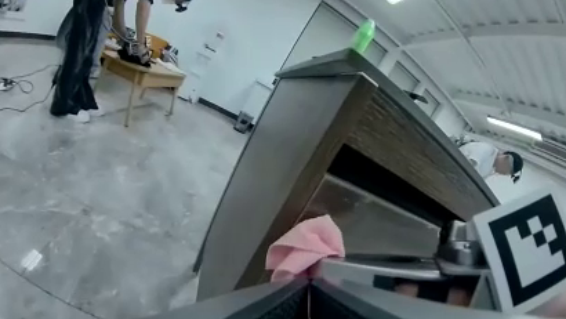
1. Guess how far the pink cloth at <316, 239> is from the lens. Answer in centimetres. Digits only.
16.8
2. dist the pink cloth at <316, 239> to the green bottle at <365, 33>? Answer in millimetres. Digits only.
478
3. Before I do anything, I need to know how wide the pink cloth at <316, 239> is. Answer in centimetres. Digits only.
3.5
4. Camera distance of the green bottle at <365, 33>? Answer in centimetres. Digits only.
41.7
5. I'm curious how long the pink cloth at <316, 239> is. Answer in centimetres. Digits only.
6.9
